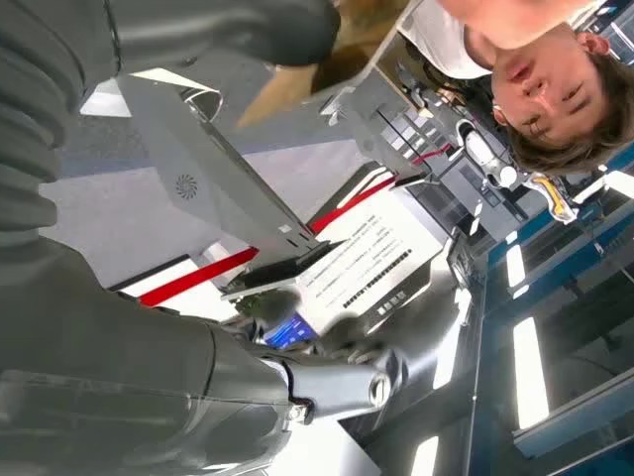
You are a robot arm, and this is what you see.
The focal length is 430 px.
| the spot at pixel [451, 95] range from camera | 217.9 centimetres |
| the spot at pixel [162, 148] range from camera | 156.6 centimetres |
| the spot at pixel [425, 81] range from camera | 215.3 centimetres |
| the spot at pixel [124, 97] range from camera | 157.8 centimetres |
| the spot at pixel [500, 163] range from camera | 192.2 centimetres |
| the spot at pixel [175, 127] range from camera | 154.5 centimetres |
